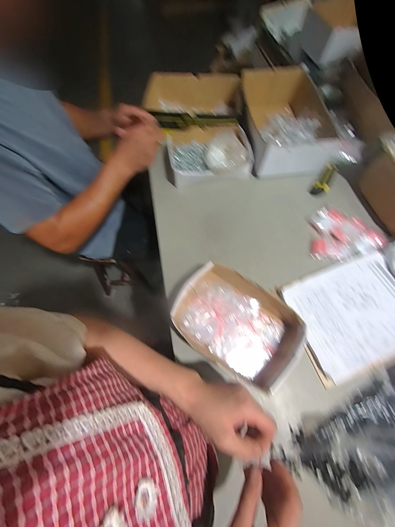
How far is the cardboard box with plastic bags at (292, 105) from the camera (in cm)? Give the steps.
Edge pixels: (291, 66), (291, 175)
Actual size parallel to the image plane ≈ 33.8 cm
Size in pixels = 175 - 66 = 109 px
Focal length ≈ 200 px
Depth = focal length * actual size / size in pixels = 200 * 33.8 / 109 = 62.0 cm
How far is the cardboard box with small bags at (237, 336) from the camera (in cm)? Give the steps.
Edge pixels: (179, 288), (295, 363)
Actual size parallel to the image plane ≈ 29.2 cm
Size in pixels = sqrt((295 - 179)^2 + (363 - 288)^2) = 138 px
Depth = focal length * actual size / size in pixels = 200 * 29.2 / 138 = 42.3 cm
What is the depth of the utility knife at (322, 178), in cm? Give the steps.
Edge pixels: (336, 165), (314, 196)
Actual size parallel to the image plane ≈ 11.5 cm
Size in pixels = sqrt((336 - 314)^2 + (196 - 165)^2) = 38 px
Depth = focal length * actual size / size in pixels = 200 * 11.5 / 38 = 60.5 cm
